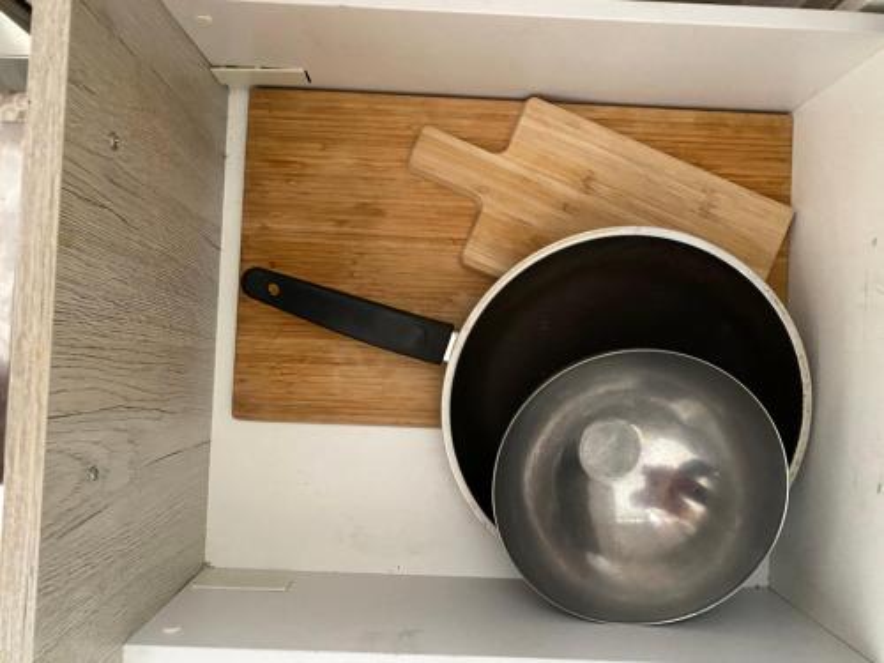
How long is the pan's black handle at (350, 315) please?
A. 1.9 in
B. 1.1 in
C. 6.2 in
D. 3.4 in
C. 6.2 in
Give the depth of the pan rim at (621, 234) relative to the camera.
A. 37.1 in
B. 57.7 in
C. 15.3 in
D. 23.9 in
A. 37.1 in
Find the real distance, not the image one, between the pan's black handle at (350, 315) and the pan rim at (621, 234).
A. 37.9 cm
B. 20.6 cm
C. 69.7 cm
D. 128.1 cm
B. 20.6 cm
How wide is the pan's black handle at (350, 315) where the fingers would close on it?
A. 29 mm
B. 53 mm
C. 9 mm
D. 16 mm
A. 29 mm
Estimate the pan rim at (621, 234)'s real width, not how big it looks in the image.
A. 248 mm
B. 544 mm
A. 248 mm
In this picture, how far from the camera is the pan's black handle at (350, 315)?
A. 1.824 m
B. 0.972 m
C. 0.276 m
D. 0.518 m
B. 0.972 m
